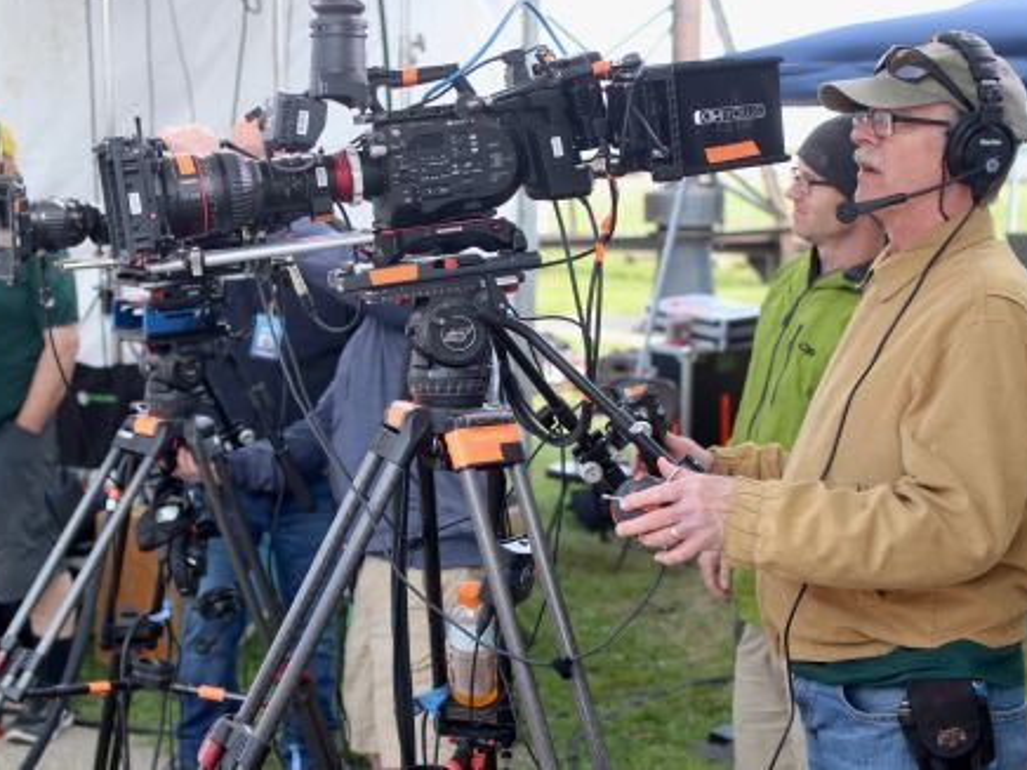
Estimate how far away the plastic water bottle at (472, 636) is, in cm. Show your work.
Edge pixels: (467, 580), (475, 708)
True size across the line of sight: about 20.8 cm
Apparent size = sqrt((475 - 467)^2 + (708 - 580)^2) = 128 px
Focal length: about 1450 px
Distance from the camera = focal length * true size / apparent size = 1450 * 20.8 / 128 = 235.6 cm
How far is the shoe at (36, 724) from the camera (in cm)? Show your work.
Edge pixels: (4, 737), (72, 712)
True size across the line of sight: about 24.1 cm
Apparent size = sqrt((72 - 4)^2 + (737 - 712)^2) = 72 px
Distance from the camera = focal length * true size / apparent size = 1450 * 24.1 / 72 = 485.3 cm
